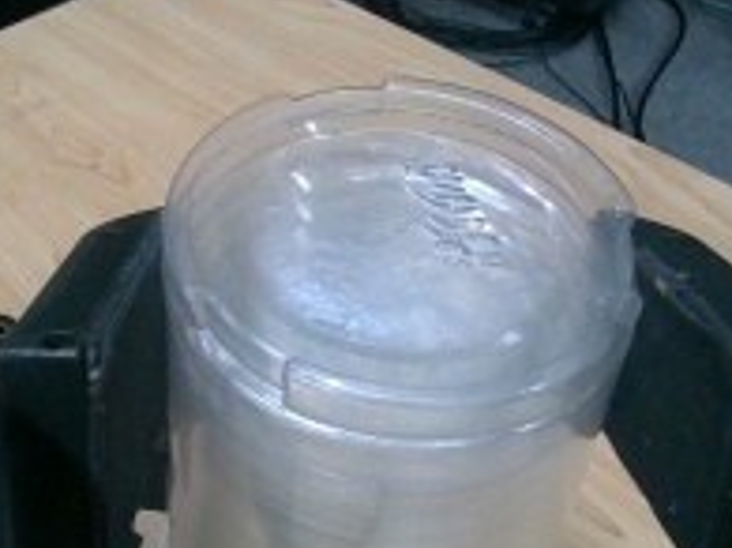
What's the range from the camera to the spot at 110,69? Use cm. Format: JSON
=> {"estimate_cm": 43.4}
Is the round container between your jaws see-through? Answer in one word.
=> Yes
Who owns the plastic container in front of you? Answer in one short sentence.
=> I can't tell who owns it from this photo.
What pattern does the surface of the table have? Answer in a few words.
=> Light wood grain
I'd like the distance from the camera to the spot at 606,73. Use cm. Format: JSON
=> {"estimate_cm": 158.3}
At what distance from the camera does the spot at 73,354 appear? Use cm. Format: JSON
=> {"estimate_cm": 6.9}
